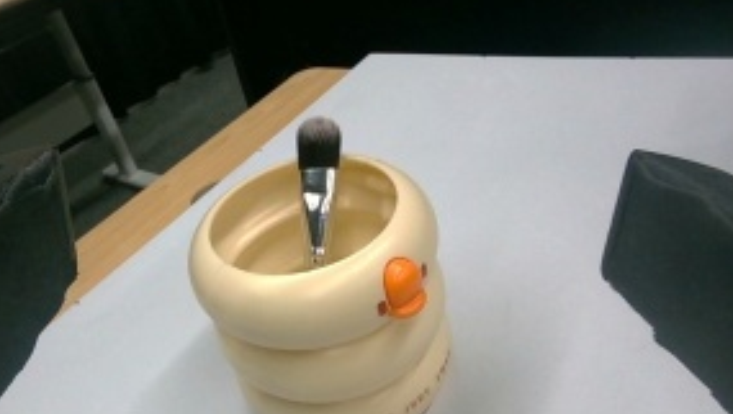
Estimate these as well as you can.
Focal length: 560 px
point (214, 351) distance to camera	30.2 centimeters.
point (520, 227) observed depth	34.8 centimeters.
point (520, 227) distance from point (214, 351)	19.3 centimeters.
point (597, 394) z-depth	25.3 centimeters.
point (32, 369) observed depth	31.1 centimeters.
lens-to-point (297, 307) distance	19.4 centimeters.
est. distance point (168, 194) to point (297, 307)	33.4 centimeters.
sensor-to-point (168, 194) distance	48.6 centimeters.
